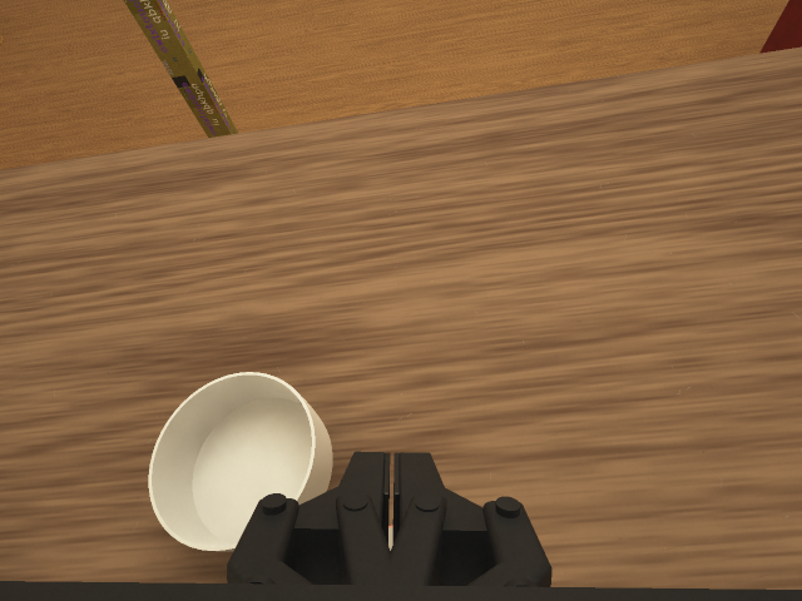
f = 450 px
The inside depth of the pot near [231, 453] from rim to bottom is 49 mm.
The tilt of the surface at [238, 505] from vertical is 90°.
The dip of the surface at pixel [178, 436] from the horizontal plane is 89°.
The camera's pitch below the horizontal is 59°.
